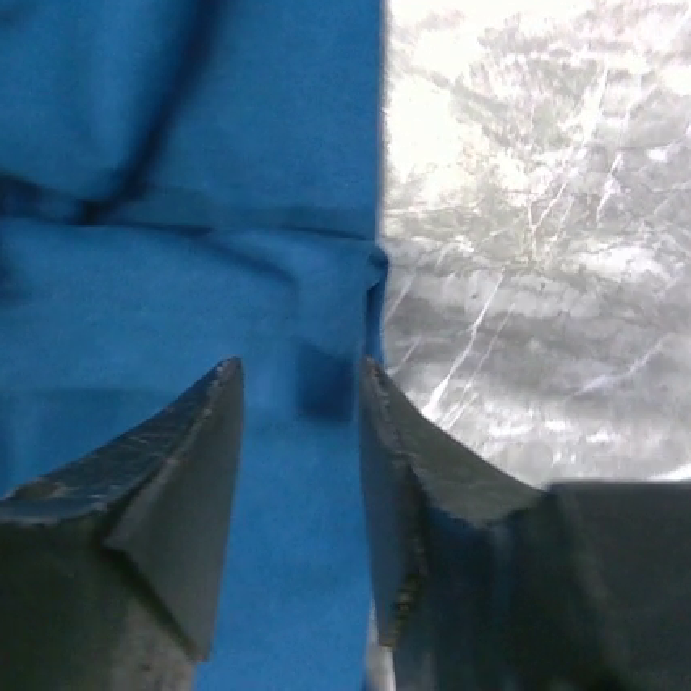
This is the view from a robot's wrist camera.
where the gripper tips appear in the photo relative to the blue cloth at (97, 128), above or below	Below.
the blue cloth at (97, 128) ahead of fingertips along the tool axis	3 in.
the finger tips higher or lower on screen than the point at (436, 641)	Higher.
